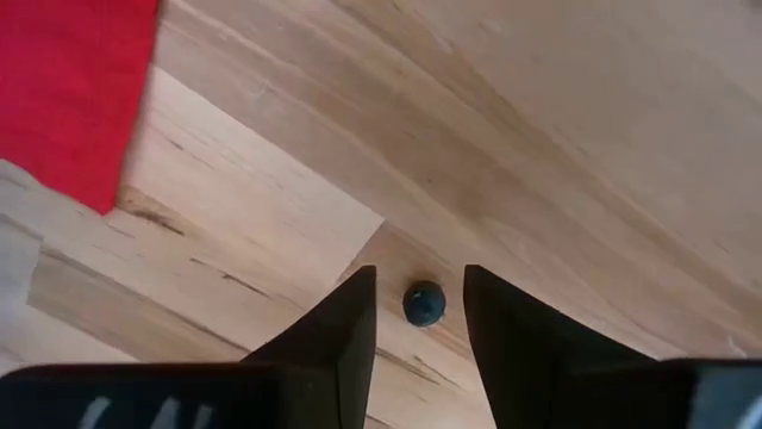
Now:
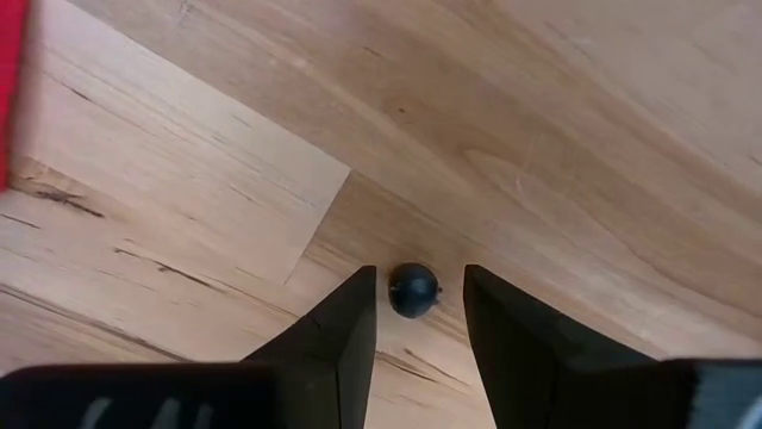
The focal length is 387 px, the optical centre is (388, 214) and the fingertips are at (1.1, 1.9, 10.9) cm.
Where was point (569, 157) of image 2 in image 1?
[563, 229]
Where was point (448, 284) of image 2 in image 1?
[451, 310]
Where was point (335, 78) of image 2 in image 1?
[376, 150]
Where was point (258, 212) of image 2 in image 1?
[307, 243]
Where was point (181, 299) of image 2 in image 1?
[238, 301]
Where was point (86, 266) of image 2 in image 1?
[166, 269]
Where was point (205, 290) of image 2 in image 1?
[258, 296]
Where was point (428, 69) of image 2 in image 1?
[453, 152]
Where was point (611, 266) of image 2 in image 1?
[591, 313]
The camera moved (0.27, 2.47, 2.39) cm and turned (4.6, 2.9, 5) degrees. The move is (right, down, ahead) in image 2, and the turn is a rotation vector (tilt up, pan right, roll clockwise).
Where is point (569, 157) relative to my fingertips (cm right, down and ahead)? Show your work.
In image 1: (563, 229)
Lens distortion: small
Corrected for the turn = (563, 229) rotated by (-4.6, -2.9, -5) degrees = (543, 245)
Parallax in y = 245 - 157 = 88 px
Pixels from centre = 245 - 214 = 31 px
Depth = (focal length * move down - pixels from centre * move ahead) / parallax = (387 * 2.47 - 31 * 2.39) / 88 = (955.89 - 74.09) / 88 = 881.8 / 88 = 10.0 cm
Right of the camera = (x - centre x) * depth / focal length = (569 - 388) * 10.0 / 387 = 4.7 cm
Down from the camera = (y - centre y) * depth / focal length = (157 - 214) * 10.0 / 387 = -1.5 cm
From the fingertips = (right, down, depth) - fingertips = (4.7, -1.5, 10.0) - (1.1, 1.9, 10.9) = (3.6, -3.4, -0.9) cm
Between the fingers? no
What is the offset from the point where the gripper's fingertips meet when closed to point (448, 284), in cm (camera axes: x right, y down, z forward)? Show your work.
In image 1: (451, 310)
Lens distortion: small
Corrected for the turn = (451, 310) rotated by (-4.6, -2.9, -5) degrees = (442, 338)
Parallax in y = 338 - 284 = 54 px
Pixels from centre = 338 - 214 = 124 px
Depth = (focal length * move down - pixels from centre * move ahead) / parallax = (387 * 2.47 - 124 * 2.39) / 54 = (955.89 - 296.36) / 54 = 659.53 / 54 = 12.2 cm
Right of the camera = (x - centre x) * depth / focal length = (448 - 388) * 12.2 / 387 = 1.9 cm
Down from the camera = (y - centre y) * depth / focal length = (284 - 214) * 12.2 / 387 = 2.2 cm
From the fingertips = (right, down, depth) - fingertips = (1.9, 2.2, 12.2) - (1.1, 1.9, 10.9) = (0.8, 0.3, 1.3) cm
Between the fingers? maybe
